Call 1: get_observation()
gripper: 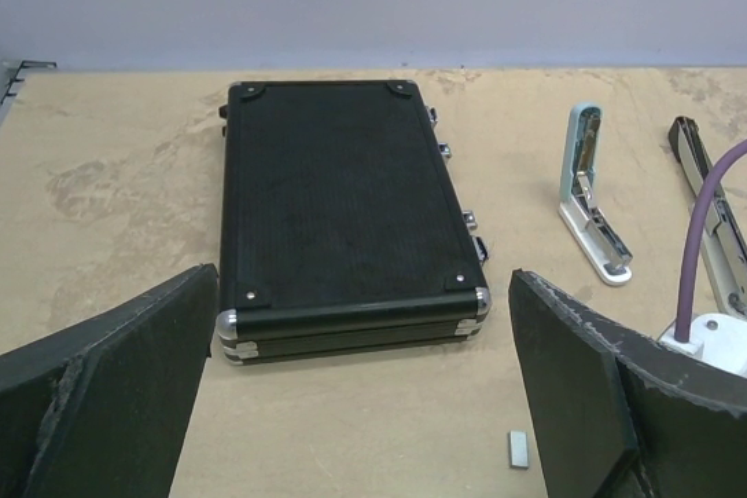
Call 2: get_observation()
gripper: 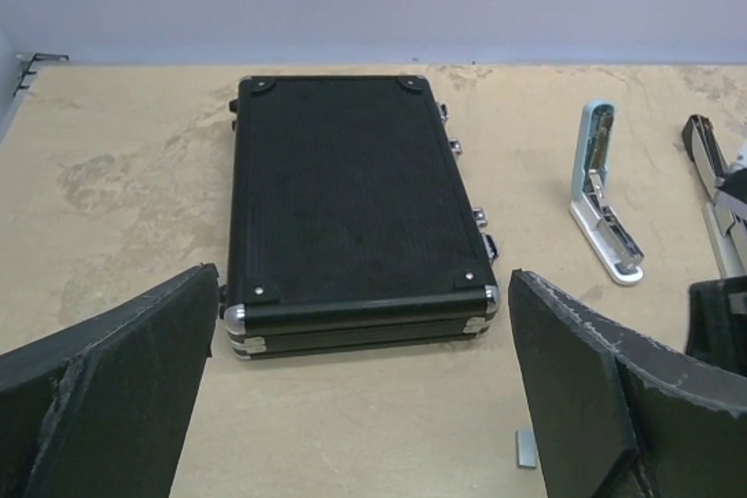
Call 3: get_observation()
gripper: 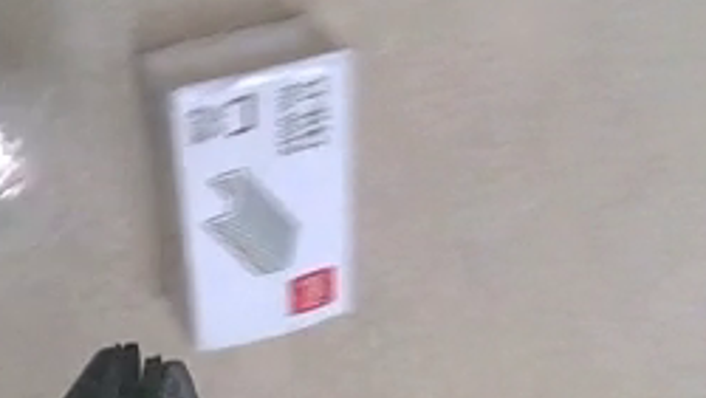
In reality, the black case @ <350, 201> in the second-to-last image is 221 mm wide.
